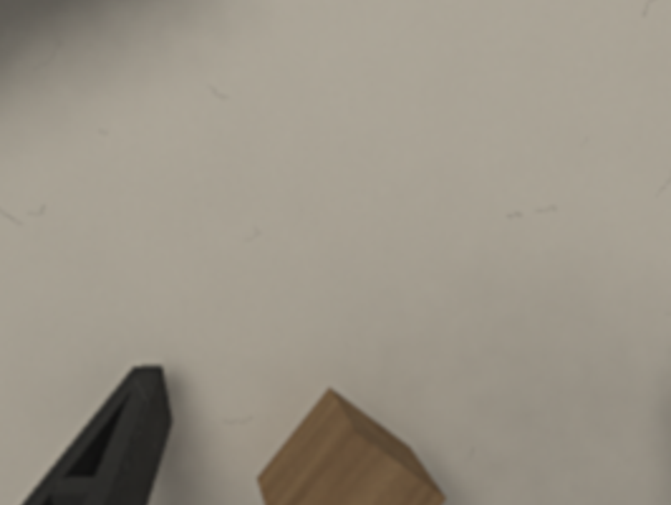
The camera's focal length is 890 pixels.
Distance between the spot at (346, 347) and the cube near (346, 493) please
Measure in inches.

Somewhere around 1.1 inches.

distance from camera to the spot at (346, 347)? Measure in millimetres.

I'd say 170 millimetres.

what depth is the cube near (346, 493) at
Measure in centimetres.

It's about 15.3 centimetres away.

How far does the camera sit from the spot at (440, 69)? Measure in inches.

Maybe 6.4 inches.

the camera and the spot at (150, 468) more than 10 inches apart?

no

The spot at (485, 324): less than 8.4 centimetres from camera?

no

